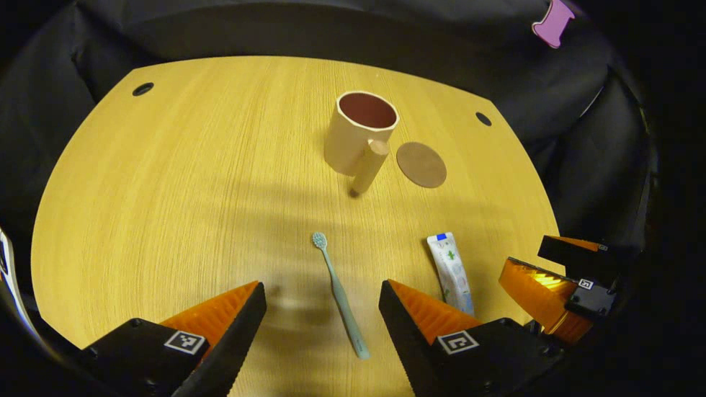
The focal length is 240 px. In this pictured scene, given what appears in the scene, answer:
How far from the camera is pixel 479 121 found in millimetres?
454

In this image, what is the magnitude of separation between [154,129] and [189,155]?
0.346 feet

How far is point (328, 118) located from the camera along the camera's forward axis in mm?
321

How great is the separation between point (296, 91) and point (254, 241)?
0.924 feet

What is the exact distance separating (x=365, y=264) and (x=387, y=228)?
5.4 centimetres

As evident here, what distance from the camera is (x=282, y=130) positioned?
0.290 meters

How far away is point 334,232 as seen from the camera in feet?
0.789

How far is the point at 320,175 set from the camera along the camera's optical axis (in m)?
0.271

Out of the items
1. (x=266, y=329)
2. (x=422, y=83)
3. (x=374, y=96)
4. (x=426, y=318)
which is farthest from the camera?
(x=422, y=83)

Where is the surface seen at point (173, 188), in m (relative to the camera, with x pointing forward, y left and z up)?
(0.211, 0.210, 0.013)

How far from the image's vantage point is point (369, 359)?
18.1 cm

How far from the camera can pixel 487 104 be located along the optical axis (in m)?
0.531

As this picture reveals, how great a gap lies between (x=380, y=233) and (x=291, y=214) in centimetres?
10.0

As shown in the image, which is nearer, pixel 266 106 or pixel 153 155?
pixel 153 155

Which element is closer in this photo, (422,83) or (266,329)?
(266,329)

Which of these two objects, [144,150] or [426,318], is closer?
[426,318]

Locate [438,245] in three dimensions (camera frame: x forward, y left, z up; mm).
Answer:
(242, -97, -59)

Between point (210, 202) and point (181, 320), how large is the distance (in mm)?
173

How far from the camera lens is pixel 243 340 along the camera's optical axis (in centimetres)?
8.9

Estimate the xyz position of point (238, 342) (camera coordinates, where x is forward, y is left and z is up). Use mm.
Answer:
(82, 54, -82)

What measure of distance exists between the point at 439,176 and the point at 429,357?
0.931 feet

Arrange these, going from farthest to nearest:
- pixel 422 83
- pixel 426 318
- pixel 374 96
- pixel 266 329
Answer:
pixel 422 83 > pixel 374 96 > pixel 266 329 > pixel 426 318

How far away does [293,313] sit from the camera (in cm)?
18.9
